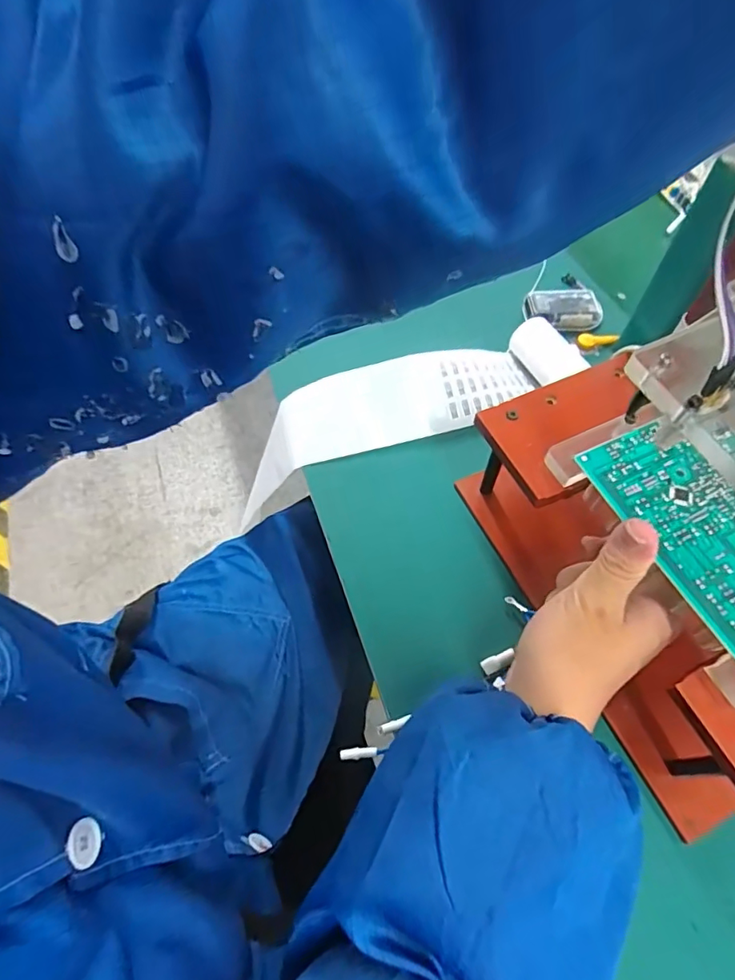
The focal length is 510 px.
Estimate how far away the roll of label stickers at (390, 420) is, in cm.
45.3
